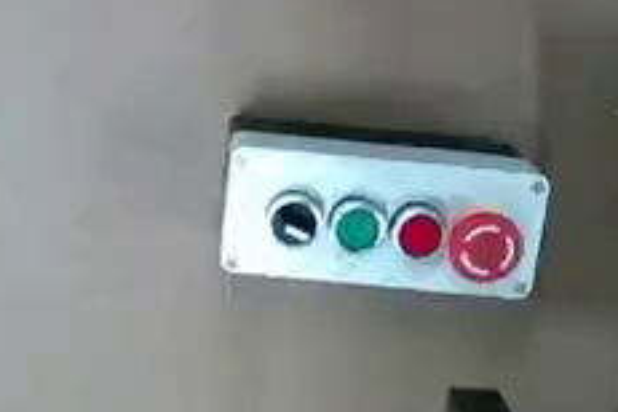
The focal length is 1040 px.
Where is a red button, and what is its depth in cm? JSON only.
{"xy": [485, 242], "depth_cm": 53.6}
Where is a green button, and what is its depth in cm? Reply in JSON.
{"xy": [354, 220], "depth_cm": 54.4}
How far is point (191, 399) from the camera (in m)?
0.65
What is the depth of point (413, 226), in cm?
54.3
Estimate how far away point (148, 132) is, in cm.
61.1
